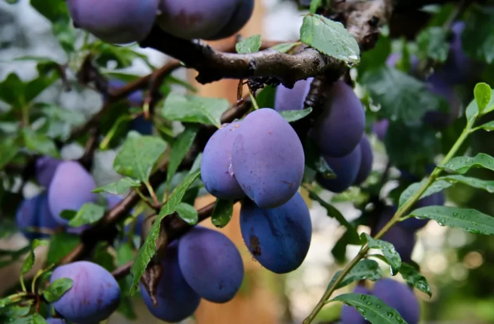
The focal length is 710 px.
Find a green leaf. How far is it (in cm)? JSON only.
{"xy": [155, 230], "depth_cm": 32.9}
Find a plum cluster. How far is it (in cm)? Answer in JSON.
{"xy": [262, 186], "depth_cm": 30.0}
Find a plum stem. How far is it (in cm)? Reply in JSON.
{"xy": [392, 220], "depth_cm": 37.9}
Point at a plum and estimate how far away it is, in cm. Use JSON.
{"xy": [268, 159], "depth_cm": 30.1}
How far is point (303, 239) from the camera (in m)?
0.349
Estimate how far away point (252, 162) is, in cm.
30.1
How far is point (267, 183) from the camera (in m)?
0.300
